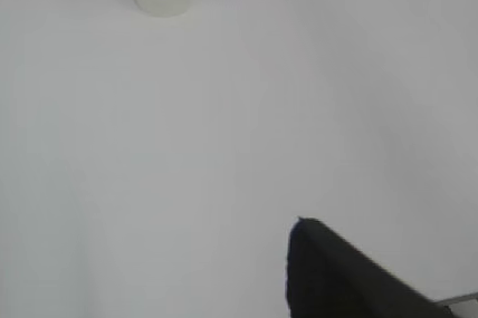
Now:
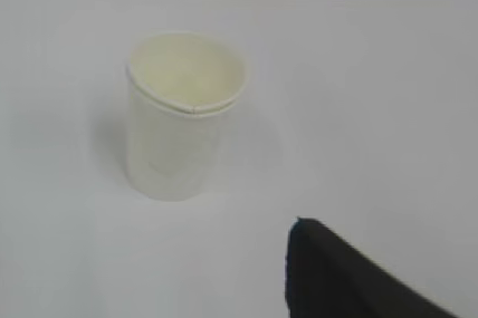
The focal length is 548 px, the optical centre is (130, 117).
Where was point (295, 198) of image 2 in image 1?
[252, 5]
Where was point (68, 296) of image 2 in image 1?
[105, 72]
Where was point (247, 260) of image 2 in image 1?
[217, 45]
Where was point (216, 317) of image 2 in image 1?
[196, 77]
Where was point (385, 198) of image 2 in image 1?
[315, 0]
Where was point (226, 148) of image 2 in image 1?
out of view
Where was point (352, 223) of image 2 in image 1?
[289, 18]
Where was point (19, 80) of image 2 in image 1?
out of view
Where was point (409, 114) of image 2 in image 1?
out of view
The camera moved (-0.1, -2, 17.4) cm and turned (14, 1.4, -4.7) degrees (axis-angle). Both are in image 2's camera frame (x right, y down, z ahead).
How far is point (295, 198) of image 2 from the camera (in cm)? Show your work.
In image 1: (252, 5)
Lens distortion: small
Corrected for the turn = (252, 5) rotated by (-14, -1.4, 4.7) degrees = (239, 150)
Shift in x = 239 - 295 = -56 px
Pixels from centre = 239 - 130 = 109 px
Depth = (focal length × move right - pixels from centre × move ahead) / shift = (548 × (-0.1) - 109 × 17.4) / (-56) = (-54.8 - 1896.6) / (-56) = -1951.4 / (-56) = 34.8 cm
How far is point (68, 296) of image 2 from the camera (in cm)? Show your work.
In image 1: (105, 72)
Lens distortion: small
Corrected for the turn = (105, 72) rotated by (-14, -1.4, 4.7) degrees = (89, 204)
Shift in y = 204 - 296 = -92 px
Pixels from centre = 204 - 117 = 87 px
Depth = (focal length × move down - pixels from centre × move ahead) / shift = (548 × (-2) - 87 × 17.4) / (-92) = (-1096 - 1513.8) / (-92) = -2609.8 / (-92) = 28.4 cm
